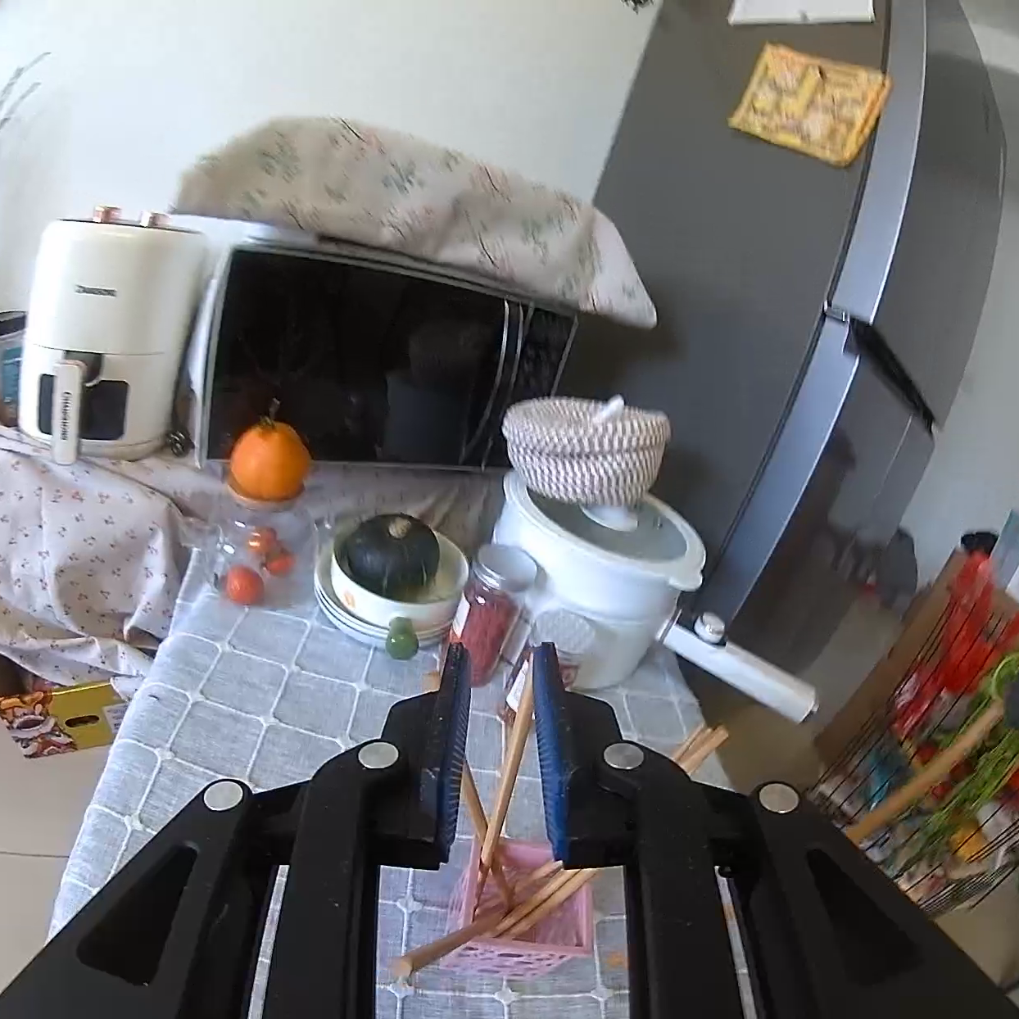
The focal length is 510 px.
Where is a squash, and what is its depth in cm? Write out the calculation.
Pixel: (389, 556)
Endpoints: (362, 523), (425, 587)
Apparent size = √((425 − 362)² + (587 − 523)²) = 90 px
Actual size ≈ 9.5 cm
Depth = focal length × actual size ÷ apparent size = 510 × 9.5 ÷ 90 = 53.8 cm
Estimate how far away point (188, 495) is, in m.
0.521
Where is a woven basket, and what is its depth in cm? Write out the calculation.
Pixel: (571, 456)
Endpoints: (505, 438), (659, 465)
Apparent size = √((659 − 505)² + (465 − 438)²) = 156 px
Actual size ≈ 15.8 cm
Depth = focal length × actual size ÷ apparent size = 510 × 15.8 ÷ 156 = 51.7 cm
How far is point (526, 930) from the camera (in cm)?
24.8
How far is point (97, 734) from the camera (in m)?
0.515
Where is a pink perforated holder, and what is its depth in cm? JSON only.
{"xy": [562, 937], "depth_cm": 22.9}
